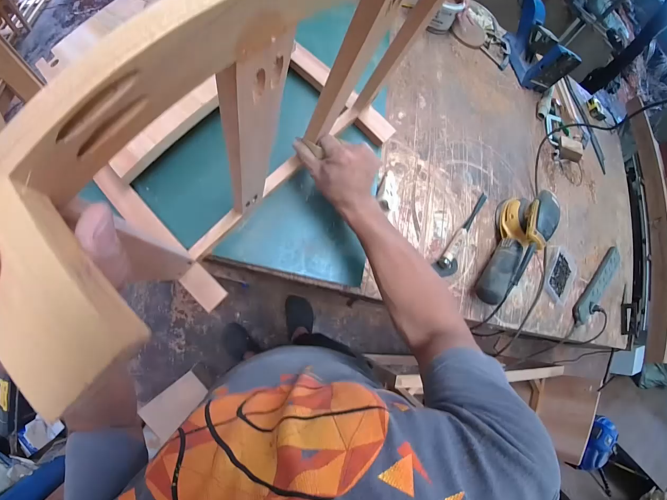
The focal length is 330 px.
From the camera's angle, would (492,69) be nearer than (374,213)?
No

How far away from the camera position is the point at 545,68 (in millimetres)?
683

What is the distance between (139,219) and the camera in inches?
17.61

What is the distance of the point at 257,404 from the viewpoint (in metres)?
0.325

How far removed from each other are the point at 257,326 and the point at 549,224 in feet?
3.630

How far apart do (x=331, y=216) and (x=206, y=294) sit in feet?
0.783

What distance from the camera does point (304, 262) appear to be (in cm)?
52.5

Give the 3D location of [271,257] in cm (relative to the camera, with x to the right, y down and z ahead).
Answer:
(-9.8, 1.2, 51.3)

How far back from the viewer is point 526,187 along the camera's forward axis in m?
0.727

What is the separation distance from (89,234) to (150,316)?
1.379 m

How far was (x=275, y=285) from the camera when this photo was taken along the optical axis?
51.40 inches

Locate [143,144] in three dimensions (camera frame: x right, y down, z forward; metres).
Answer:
(-0.263, -0.153, 0.389)

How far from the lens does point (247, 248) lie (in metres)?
0.505

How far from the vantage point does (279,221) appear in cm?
52.4

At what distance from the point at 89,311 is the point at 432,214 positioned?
1510 millimetres

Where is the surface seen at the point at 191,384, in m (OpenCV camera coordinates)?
(-0.506, 0.500, 1.049)

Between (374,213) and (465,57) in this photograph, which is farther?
(465,57)

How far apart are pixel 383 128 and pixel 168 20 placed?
0.533 m

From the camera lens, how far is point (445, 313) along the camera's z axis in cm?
37.9

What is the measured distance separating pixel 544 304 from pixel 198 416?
2.592 feet
